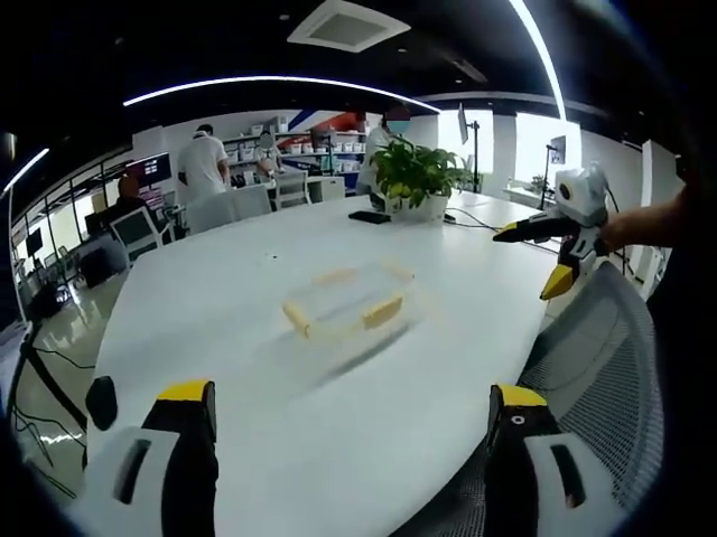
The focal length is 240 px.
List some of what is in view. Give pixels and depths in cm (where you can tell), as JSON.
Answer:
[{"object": "potted plant", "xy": [412, 173], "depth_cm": 78.0}, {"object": "clear plastic food container", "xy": [347, 302]}, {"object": "white counter", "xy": [224, 324], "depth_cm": 35.6}]

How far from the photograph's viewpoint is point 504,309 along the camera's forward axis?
0.372 metres

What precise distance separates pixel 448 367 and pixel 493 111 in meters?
6.614

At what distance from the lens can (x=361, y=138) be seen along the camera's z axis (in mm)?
6026

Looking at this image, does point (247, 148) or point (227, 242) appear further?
point (247, 148)

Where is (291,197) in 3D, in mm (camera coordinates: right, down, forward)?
(-873, -1120, 3126)

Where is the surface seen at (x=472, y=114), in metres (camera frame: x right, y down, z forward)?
(3.081, -4.231, 4.507)

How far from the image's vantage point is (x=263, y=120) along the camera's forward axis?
4.818 m

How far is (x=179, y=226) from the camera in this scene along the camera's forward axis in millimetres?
2116

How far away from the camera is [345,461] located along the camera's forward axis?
175 mm

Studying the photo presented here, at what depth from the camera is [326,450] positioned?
186mm

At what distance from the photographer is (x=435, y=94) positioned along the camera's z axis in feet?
14.777

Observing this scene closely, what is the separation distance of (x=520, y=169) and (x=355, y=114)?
4.825m

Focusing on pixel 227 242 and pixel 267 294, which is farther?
pixel 227 242

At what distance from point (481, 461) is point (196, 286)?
2.030 ft

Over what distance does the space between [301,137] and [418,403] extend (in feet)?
21.201

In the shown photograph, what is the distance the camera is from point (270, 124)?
497.1cm

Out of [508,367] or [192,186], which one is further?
[192,186]
